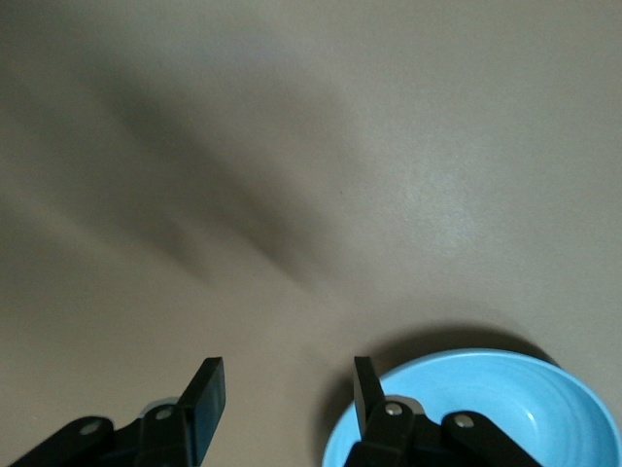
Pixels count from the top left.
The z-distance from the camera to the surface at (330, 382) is 26 centimeters.
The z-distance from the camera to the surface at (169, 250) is 24 centimeters.
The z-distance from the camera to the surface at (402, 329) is 25 centimeters.
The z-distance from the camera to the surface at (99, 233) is 24 centimeters.
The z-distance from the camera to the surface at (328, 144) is 22 centimeters.
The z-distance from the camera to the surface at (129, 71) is 22 centimeters.
